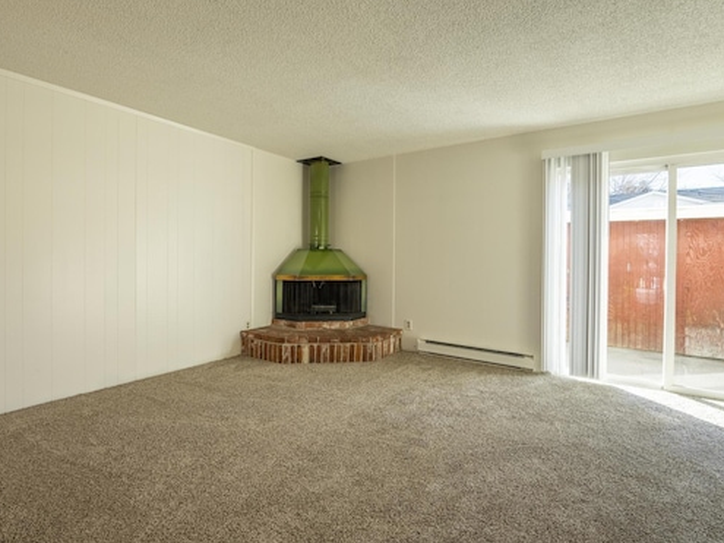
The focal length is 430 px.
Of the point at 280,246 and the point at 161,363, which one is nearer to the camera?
the point at 161,363

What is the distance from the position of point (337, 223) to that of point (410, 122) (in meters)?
1.98

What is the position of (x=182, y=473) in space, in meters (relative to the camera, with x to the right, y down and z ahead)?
(-0.89, 0.99, 2.06)

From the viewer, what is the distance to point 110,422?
105 inches

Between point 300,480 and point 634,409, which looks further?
point 634,409

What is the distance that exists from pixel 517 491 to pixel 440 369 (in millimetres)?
2236

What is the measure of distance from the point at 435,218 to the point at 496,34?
257cm

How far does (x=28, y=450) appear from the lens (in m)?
2.25

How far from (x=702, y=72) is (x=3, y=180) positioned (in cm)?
479

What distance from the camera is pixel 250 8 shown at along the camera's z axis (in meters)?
2.07

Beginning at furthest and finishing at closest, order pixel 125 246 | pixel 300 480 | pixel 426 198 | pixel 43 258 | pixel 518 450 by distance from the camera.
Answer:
pixel 426 198 → pixel 125 246 → pixel 43 258 → pixel 518 450 → pixel 300 480

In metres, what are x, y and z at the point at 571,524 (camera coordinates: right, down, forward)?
(0.83, 1.02, 1.81)

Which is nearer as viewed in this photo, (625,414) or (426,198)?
(625,414)

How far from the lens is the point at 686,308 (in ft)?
12.7

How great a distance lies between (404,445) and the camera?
2.50 metres

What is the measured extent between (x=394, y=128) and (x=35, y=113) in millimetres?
2933

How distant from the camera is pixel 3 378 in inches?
110

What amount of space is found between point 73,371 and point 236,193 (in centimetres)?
233

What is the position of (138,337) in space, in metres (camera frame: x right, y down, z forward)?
(-2.00, 0.58, 3.68)

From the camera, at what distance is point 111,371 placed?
347 cm

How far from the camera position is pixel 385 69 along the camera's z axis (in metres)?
2.83

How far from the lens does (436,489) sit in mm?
2030

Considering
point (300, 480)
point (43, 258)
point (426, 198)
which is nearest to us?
point (300, 480)
